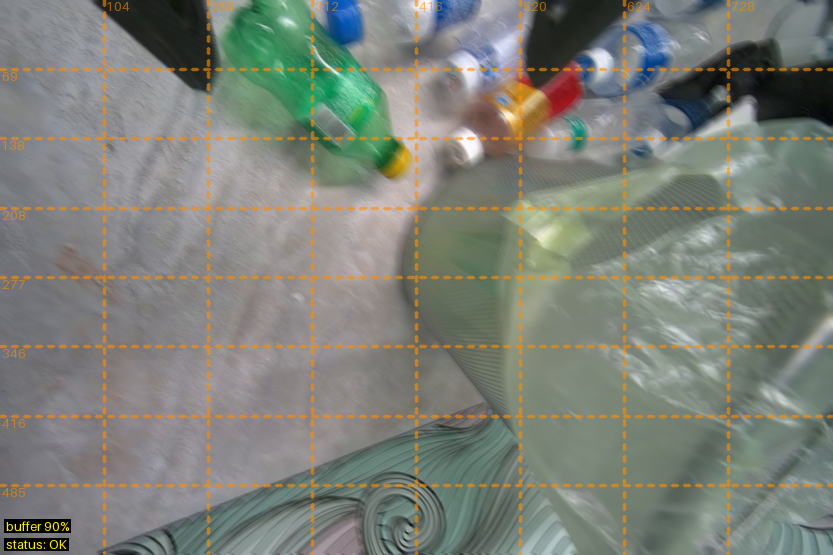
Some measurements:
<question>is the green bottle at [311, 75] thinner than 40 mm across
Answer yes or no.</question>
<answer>no</answer>
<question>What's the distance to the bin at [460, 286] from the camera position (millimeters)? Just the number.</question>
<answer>281</answer>
